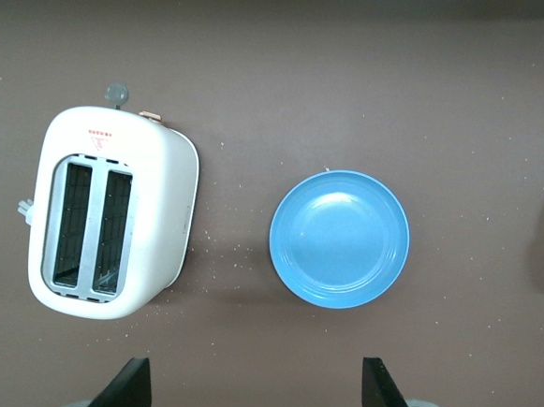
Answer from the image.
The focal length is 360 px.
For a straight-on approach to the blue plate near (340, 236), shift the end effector 9.7 cm to the right and 1.9 cm up.
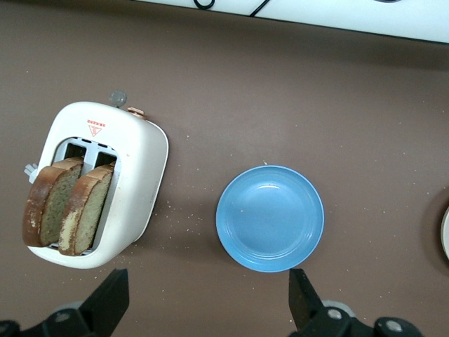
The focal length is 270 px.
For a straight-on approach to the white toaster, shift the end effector 15.1 cm to the left and 9.4 cm up.
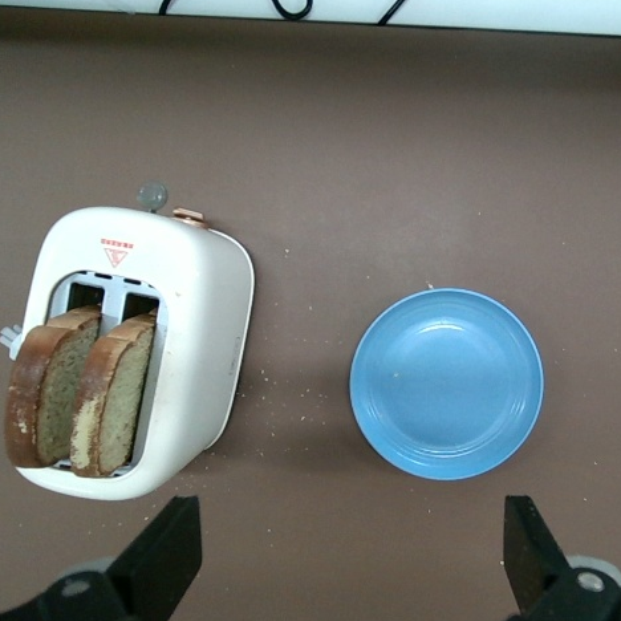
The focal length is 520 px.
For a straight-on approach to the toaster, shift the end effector 17.8 cm to the left and 8.1 cm up.
